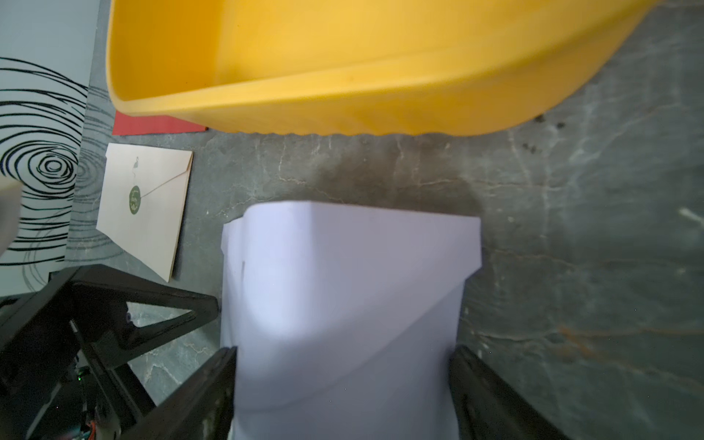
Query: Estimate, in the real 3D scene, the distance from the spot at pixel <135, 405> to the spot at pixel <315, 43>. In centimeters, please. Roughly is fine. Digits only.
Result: 35
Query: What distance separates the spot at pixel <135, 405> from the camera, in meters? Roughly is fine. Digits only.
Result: 0.24
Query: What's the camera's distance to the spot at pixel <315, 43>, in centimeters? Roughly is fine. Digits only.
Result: 14
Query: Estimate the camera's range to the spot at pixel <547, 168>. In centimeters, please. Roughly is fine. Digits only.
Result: 9
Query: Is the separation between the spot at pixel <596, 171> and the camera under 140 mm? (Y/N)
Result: Y
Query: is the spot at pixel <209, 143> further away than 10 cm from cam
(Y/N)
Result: Y
